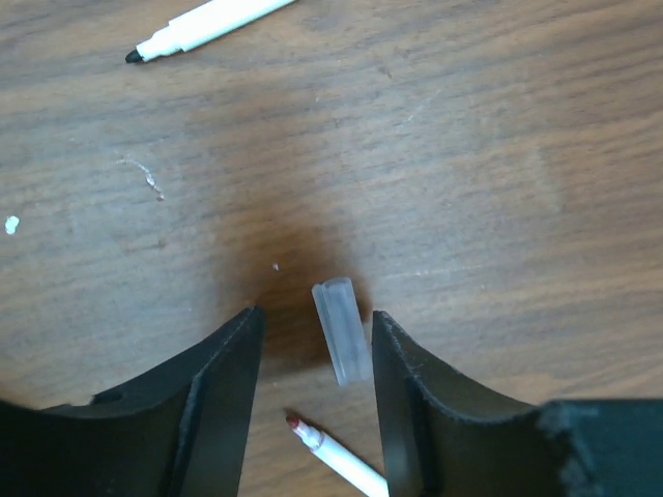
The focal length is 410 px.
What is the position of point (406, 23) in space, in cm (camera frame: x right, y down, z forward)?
(2.2, -7.5, 13.2)

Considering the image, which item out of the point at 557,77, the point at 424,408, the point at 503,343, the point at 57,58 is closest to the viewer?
the point at 424,408

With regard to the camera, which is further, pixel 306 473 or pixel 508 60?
pixel 306 473

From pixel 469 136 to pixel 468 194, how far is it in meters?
0.021

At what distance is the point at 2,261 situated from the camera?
0.430ft

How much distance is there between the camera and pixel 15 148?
12.4 centimetres

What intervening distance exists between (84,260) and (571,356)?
0.641 feet

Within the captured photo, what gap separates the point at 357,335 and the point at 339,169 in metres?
0.062

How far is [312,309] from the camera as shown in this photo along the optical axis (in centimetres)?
15.1

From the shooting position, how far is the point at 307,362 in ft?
0.512

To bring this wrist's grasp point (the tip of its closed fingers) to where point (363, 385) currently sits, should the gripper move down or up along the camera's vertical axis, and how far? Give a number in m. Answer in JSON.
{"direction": "down", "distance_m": 0.029}

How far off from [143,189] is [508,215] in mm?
131

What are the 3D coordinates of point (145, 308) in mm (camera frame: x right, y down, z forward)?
(-68, 20, 142)

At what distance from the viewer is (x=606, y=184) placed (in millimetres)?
156

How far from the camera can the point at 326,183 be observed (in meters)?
0.140

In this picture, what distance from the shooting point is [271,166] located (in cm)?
13.6

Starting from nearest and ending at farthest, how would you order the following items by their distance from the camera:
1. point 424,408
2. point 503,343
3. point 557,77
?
point 424,408, point 557,77, point 503,343

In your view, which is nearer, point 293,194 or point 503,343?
point 293,194

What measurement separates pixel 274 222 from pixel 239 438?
0.069m

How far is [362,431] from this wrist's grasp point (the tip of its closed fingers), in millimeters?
57

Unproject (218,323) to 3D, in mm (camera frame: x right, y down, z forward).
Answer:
(-44, 26, 147)

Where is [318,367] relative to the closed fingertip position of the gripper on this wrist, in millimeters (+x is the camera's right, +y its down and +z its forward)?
(1, 20, 9)

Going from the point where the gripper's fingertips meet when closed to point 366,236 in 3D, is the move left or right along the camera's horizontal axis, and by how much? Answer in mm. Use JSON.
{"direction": "right", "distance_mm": 18}

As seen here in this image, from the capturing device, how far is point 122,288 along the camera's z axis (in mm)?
139

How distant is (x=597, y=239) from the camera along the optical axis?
0.530ft

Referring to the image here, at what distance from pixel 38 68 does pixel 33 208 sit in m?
0.043
